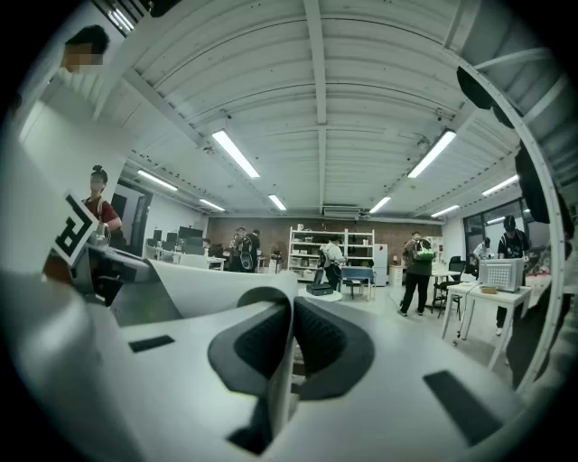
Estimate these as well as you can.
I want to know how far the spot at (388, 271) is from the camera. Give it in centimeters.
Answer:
Roughly 450.7 cm
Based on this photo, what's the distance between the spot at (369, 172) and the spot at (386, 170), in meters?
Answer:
Roughly 0.377 m
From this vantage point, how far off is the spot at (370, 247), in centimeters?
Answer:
Roughly 452.8 cm
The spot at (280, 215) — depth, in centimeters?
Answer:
Roughly 545.0 cm
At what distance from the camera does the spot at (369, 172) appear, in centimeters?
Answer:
Roughly 266.2 cm
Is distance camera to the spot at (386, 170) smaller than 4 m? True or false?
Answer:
True
